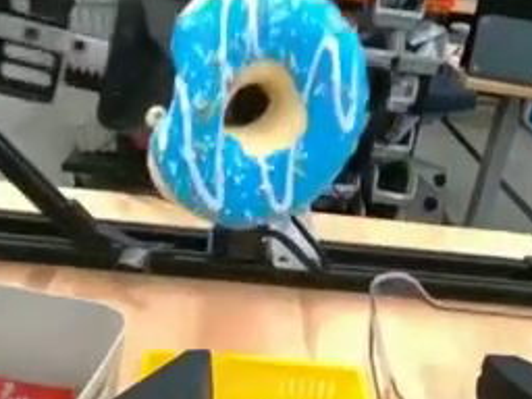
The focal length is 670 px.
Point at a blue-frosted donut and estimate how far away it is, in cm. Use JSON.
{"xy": [262, 32], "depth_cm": 17.7}
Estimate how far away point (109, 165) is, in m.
2.724
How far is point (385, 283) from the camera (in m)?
0.679
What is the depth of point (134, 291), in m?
0.619
